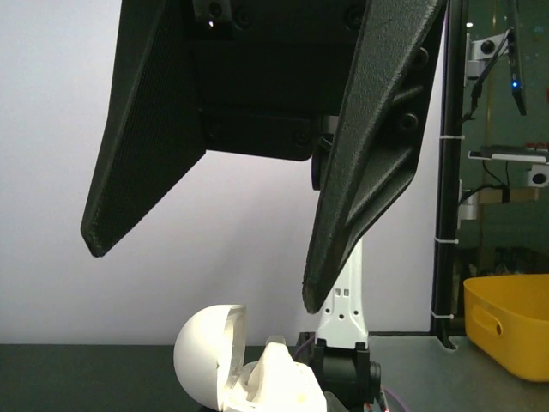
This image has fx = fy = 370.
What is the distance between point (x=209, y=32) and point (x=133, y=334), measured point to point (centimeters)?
78.8

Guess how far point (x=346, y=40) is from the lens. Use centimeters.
13.3

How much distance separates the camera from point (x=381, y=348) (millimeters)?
739

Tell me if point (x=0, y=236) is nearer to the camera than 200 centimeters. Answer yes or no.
yes

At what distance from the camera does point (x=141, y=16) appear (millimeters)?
123

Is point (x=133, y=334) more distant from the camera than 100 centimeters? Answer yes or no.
no

